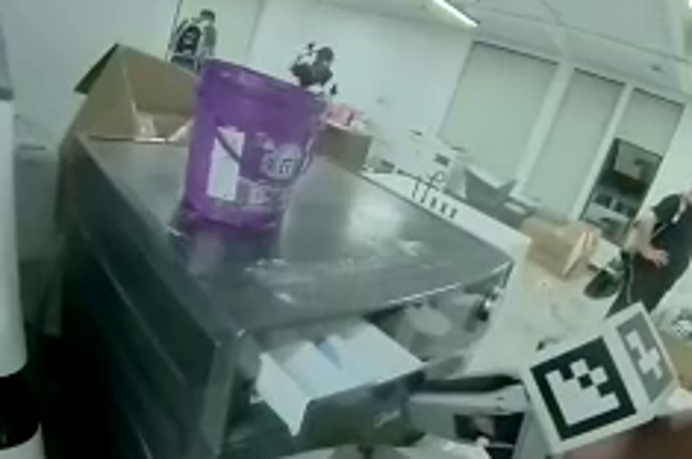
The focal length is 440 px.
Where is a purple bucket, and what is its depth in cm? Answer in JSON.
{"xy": [254, 125], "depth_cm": 47.8}
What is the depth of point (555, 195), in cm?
495.9
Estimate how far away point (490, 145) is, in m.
5.305
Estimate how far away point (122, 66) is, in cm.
108.8
